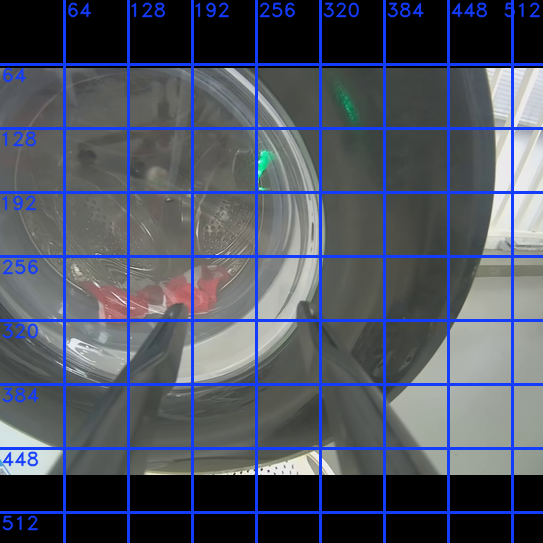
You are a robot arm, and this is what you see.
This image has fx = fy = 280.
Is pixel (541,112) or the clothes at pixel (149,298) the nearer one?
the clothes at pixel (149,298)
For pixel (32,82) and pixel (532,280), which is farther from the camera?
pixel (532,280)
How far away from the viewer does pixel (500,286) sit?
158 cm
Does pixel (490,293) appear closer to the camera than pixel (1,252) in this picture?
no
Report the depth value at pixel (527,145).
154 cm
